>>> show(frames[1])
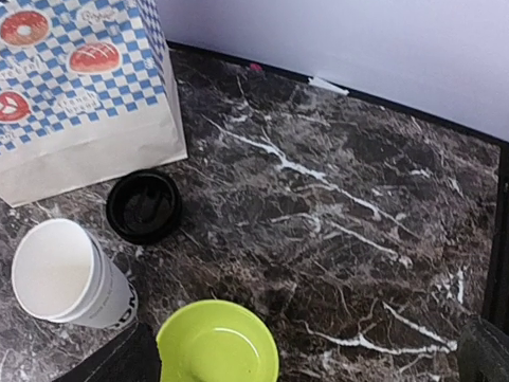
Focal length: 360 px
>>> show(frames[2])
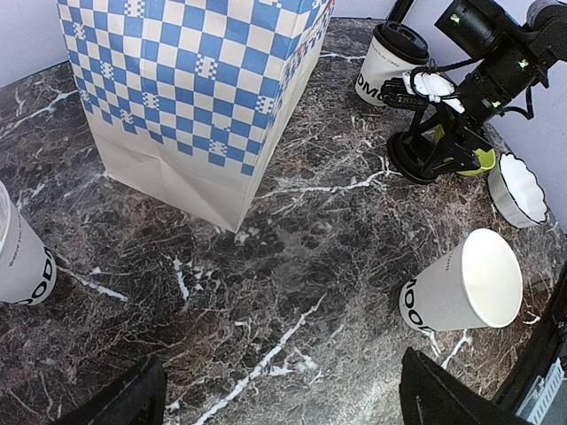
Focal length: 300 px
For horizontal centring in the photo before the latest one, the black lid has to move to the right.
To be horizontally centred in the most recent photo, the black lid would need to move left.
